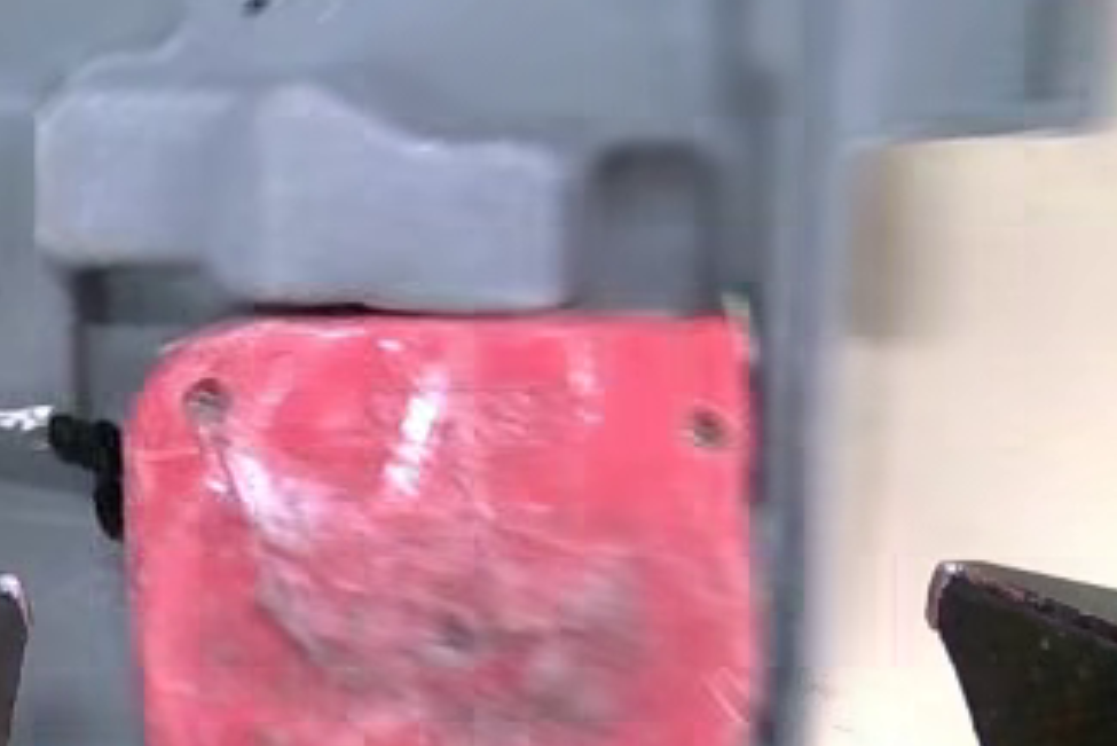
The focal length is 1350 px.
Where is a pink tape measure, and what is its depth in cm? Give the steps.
Location: (455, 610)
Endpoints: (139, 650), (758, 626)
Span in pixels = sqrt((758 - 139)**2 + (650 - 626)**2) = 619 px
Physical span ~ 5.2 cm
Depth = focal length * physical span / span in pixels = 1350 * 5.2 / 619 = 11.3 cm
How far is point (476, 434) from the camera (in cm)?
11.0
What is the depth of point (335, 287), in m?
0.124
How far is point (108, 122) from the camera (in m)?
0.121
